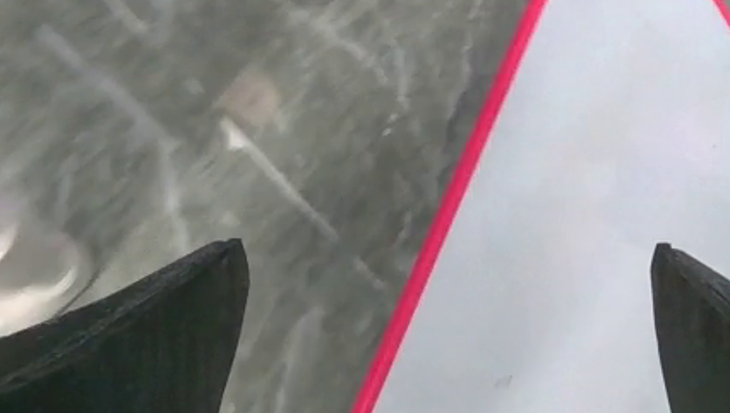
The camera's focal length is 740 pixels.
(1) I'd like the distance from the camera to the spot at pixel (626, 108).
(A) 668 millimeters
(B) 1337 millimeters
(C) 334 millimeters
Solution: (C)
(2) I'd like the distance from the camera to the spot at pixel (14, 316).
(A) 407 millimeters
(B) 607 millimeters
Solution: (A)
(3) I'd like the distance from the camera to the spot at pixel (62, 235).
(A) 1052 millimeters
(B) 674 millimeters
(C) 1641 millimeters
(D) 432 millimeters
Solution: (D)
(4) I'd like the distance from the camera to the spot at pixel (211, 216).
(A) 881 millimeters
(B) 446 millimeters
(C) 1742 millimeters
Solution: (B)
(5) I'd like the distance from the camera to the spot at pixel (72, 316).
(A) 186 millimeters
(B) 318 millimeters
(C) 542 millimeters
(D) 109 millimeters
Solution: (D)
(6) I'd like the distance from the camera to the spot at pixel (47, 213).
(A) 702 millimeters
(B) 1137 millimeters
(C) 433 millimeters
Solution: (C)
